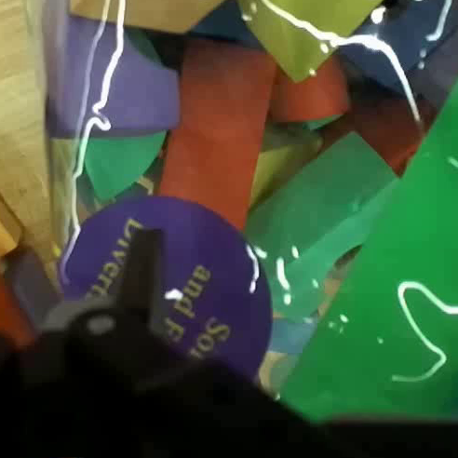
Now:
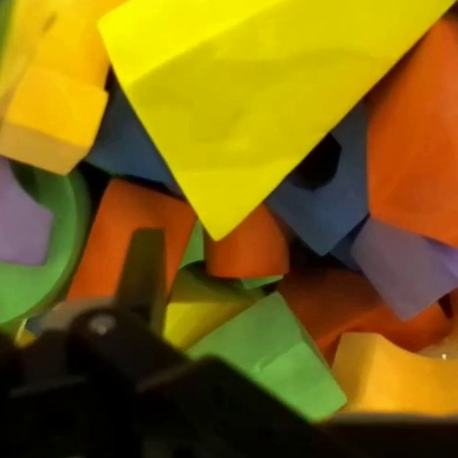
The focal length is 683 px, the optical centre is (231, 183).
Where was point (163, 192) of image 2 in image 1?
[239, 47]
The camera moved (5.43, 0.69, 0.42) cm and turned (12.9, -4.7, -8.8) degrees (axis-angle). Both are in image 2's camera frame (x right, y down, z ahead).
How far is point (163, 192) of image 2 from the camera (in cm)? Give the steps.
Match in image 1: (239, 47)
Lens distortion: small
Without the rotation = (239, 47) rotated by (-12.9, 4.7, 8.8) degrees = (303, 209)
Disparity in x = 303 - 163 = 140 px
Pixels from centre = 303 - 231 = 72 px
Depth = (focal length * move right - pixels from centre * move ahead) / disparity = (683 * 5.43 - 72 * 0.42) / 140 = (3708.69 - 30.24) / 140 = 3678.45 / 140 = 26.3 cm
